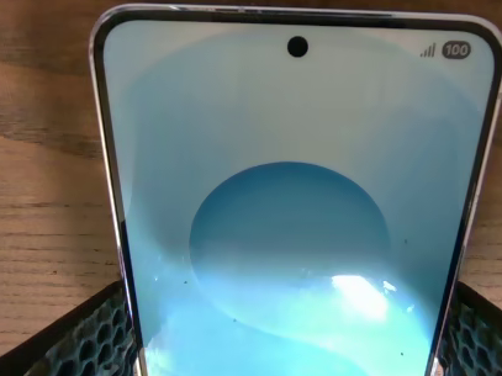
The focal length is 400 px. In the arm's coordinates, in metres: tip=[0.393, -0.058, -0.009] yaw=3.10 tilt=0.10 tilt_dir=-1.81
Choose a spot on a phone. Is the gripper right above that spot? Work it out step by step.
Phone: at (292, 165)
Where the gripper would land: (279, 307)
Offset right in the image: about 0.002 m
Offset up in the image: about 0.040 m
Image right, in the arm's axes = (cos(yaw), sin(yaw)) = (cos(3.10), sin(3.10)) = (-0.999, 0.042)
Image up, in the arm's axes = (-sin(yaw), cos(yaw)) = (-0.042, -0.999)
Move = offset right * image right + offset up * image up = 0.002 * (-0.999, 0.042) + 0.040 * (-0.042, -0.999) = (-0.004, -0.040) m
Goal = tip + move = (0.393, -0.058) + (-0.004, -0.040) = (0.389, -0.098) m
Distance to move = sqrt((-0.004)^2 + (-0.040)^2) = 0.040 m
Lined up (within 0.02 m)? 0.040 >= 0.02, so no
